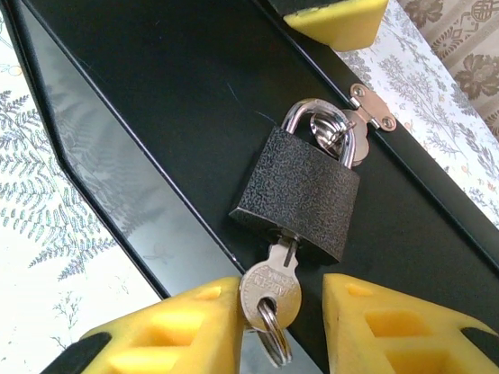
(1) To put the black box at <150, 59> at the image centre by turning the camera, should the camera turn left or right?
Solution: Left.
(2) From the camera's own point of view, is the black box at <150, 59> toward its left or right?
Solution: Left.
